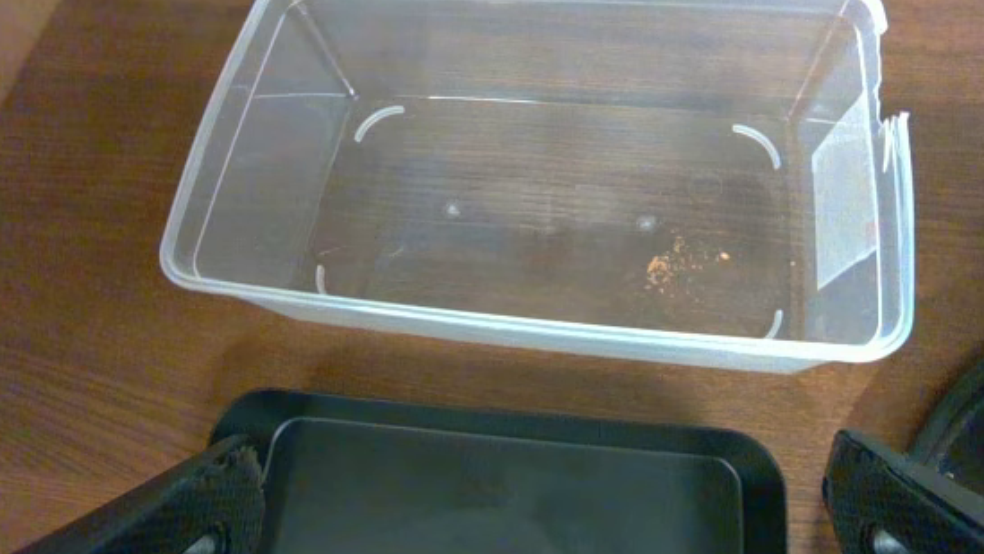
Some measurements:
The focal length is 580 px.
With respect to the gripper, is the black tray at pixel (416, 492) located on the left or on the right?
Left.
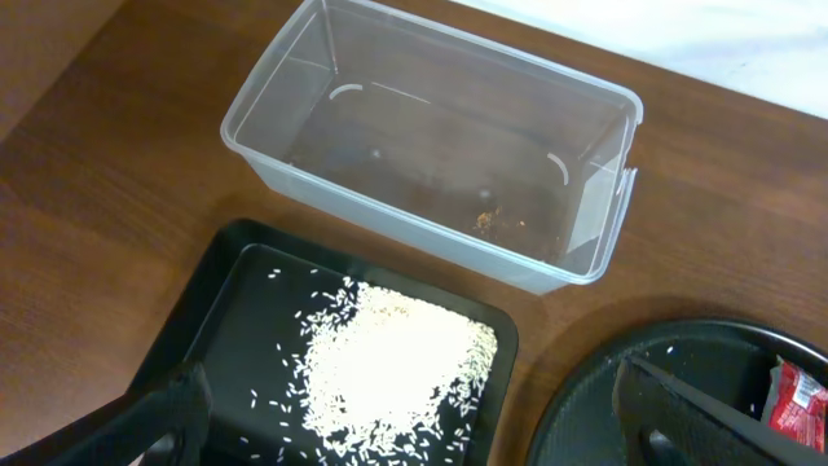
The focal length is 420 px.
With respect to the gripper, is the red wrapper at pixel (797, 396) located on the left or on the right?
Right.
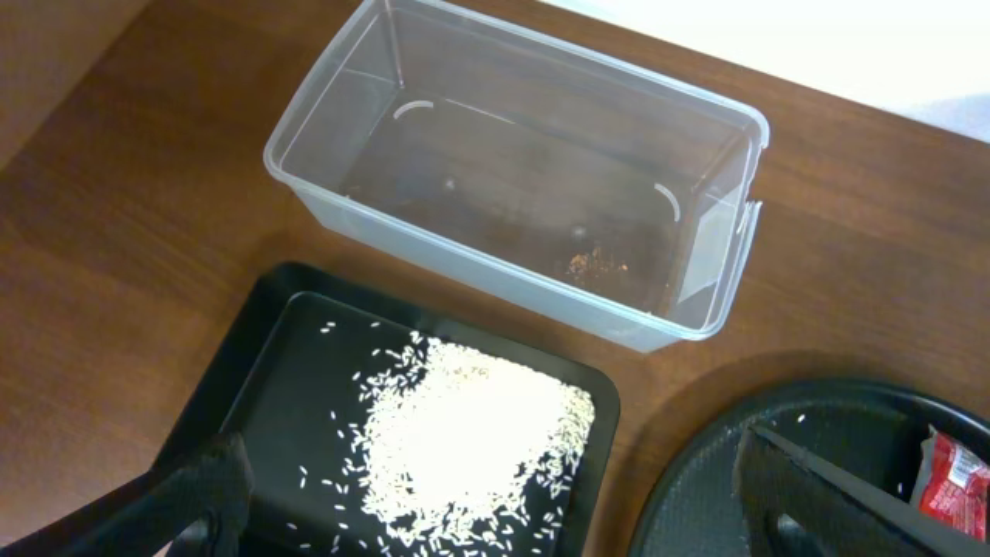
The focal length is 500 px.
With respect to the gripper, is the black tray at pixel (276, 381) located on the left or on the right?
Left.
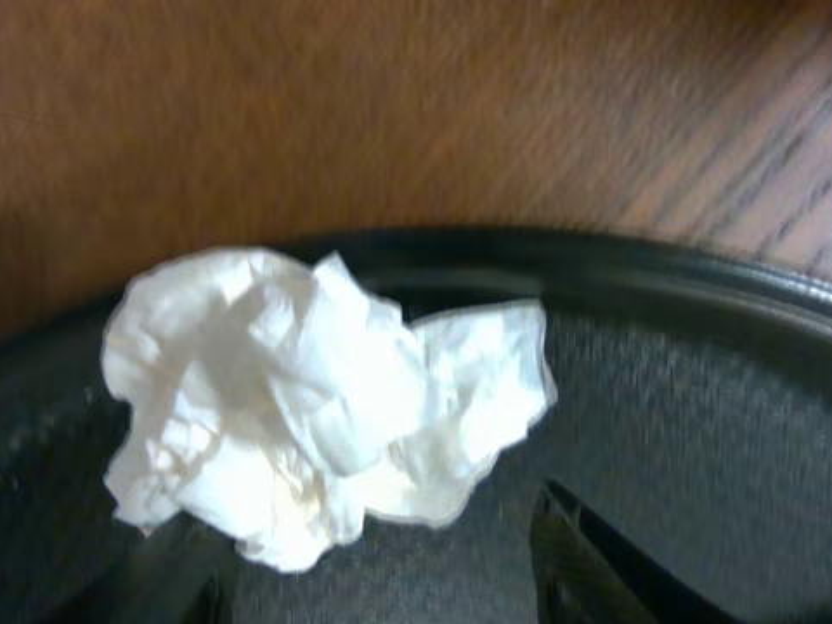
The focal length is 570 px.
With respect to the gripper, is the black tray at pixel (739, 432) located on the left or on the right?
Right.
